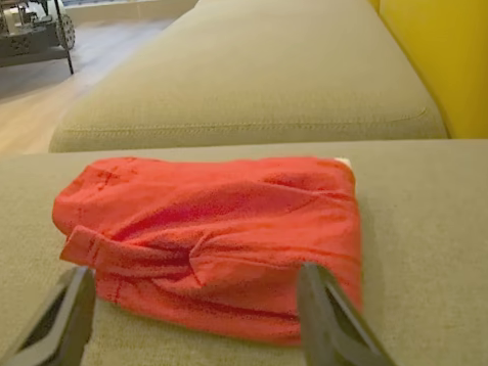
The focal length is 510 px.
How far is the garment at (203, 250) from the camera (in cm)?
26.4
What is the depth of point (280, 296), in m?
0.24
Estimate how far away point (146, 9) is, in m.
3.88
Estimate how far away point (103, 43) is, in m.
3.17
